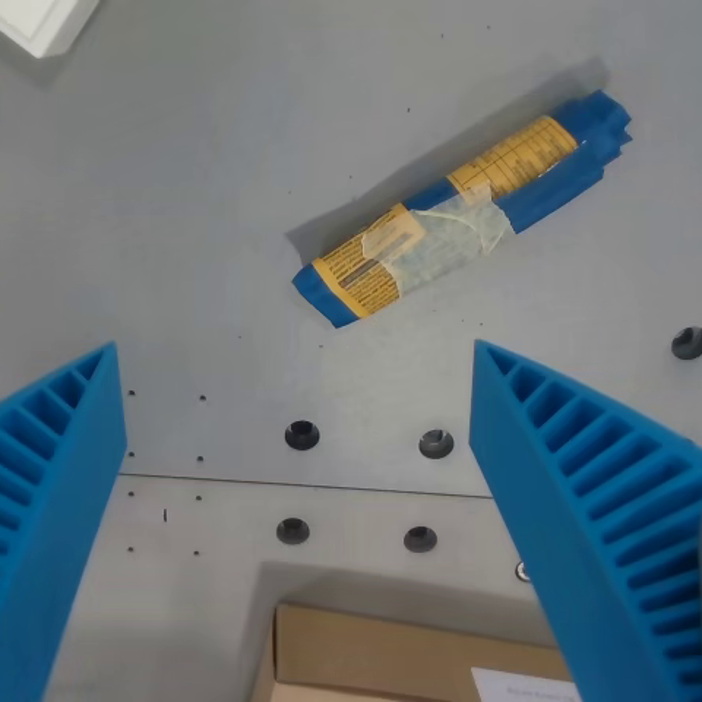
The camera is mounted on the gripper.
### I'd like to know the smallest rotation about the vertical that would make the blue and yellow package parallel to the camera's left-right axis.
around 31 deg

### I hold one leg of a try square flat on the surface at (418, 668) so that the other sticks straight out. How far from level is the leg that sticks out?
around 0 deg

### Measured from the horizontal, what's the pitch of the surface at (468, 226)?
around 8 deg

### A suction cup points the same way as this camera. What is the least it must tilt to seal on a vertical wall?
around 65 deg

